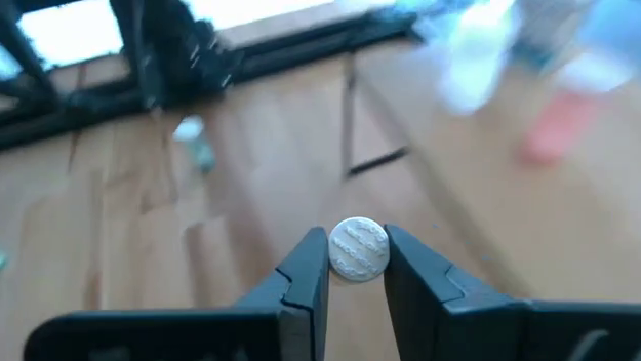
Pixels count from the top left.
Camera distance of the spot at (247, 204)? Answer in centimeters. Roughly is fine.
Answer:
I'd say 38 centimeters.
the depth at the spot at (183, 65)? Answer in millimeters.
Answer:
I'd estimate 463 millimeters.
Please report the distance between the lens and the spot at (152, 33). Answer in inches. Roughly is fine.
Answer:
That's 17 inches.
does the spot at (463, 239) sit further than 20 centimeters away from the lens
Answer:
yep
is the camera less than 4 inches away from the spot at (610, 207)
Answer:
nope
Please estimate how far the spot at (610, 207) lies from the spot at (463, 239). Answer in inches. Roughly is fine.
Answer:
6 inches
